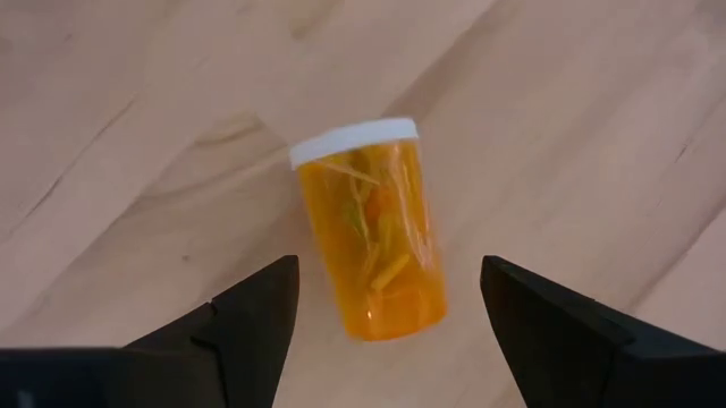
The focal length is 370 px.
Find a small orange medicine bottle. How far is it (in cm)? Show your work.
Pixel: (369, 240)
Opposite edges: (347, 126), (413, 332)
Apparent size = √((413 - 347)² + (332 - 126)²) = 216 px
True size ≈ 6.9 cm
Distance from the camera = focal length · true size / apparent size = 370 · 6.9 / 216 = 11.8 cm
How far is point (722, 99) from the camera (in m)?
0.169
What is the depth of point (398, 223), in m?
0.115
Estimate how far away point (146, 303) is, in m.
0.145
